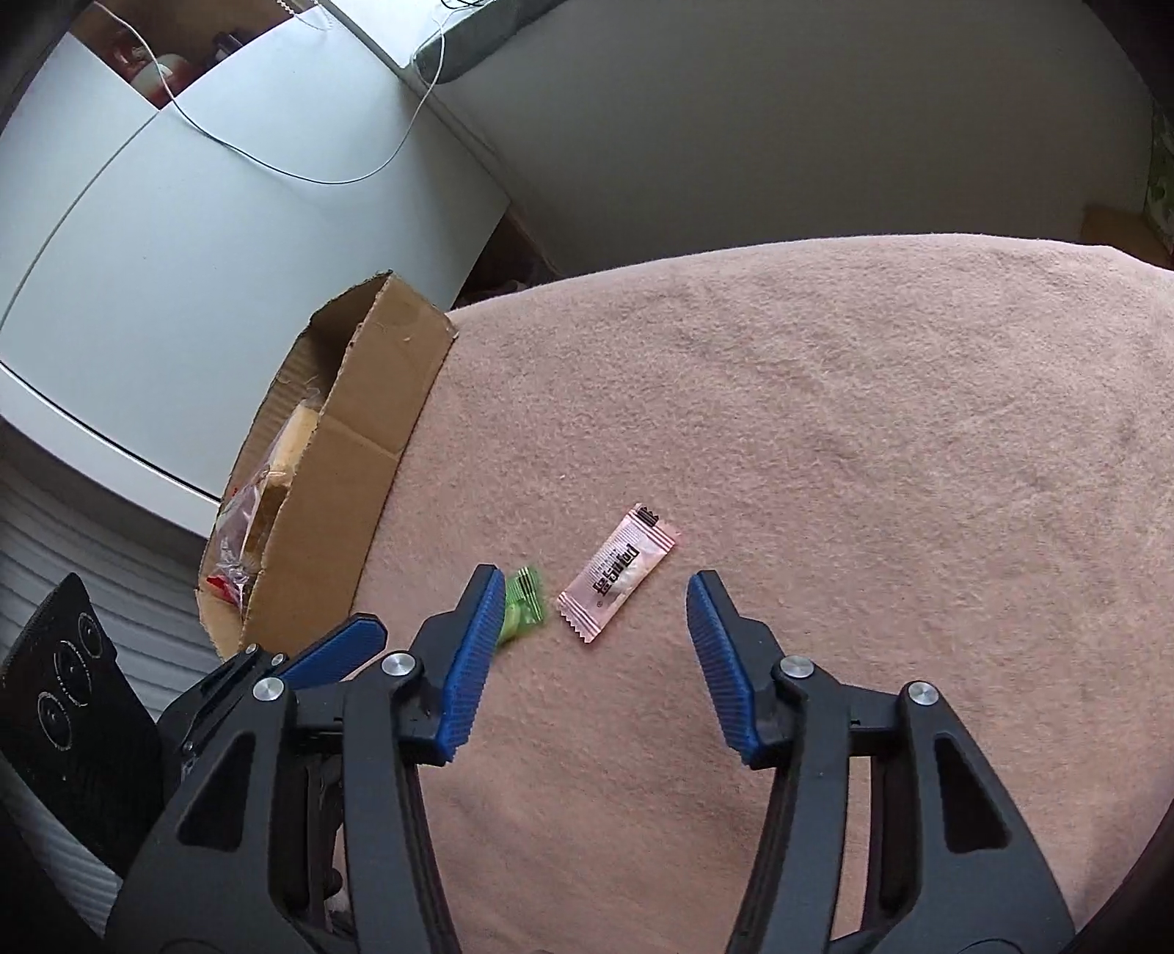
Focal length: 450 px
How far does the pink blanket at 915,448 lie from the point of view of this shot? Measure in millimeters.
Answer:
about 119 mm
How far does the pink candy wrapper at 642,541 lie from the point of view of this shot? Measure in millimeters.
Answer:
about 156 mm
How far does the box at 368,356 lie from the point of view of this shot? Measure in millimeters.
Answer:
about 228 mm
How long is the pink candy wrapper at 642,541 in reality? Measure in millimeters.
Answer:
about 49 mm
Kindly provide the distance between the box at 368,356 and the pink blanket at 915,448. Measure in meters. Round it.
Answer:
about 0.26 m
